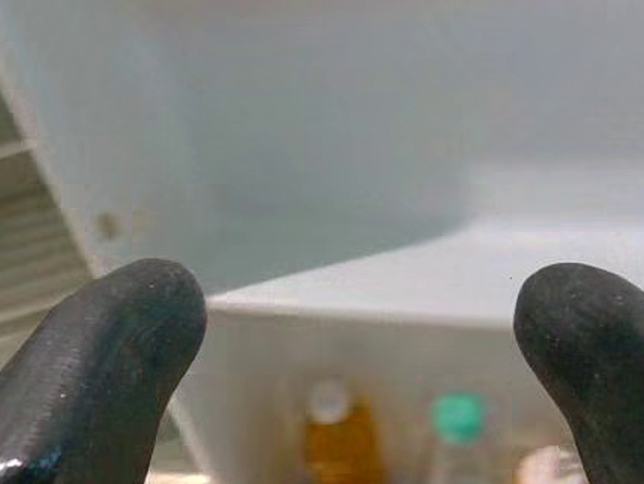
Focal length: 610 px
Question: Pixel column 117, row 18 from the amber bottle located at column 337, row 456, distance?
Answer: Around 13.0 inches.

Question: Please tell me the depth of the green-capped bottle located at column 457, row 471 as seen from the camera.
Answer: Around 16.0 inches.

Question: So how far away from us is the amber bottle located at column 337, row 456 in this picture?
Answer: Around 17.6 inches.

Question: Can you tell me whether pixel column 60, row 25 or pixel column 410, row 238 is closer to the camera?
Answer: Pixel column 60, row 25.

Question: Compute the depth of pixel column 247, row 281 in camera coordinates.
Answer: Around 13.2 inches.

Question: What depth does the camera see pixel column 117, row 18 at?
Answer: Around 11.4 inches.

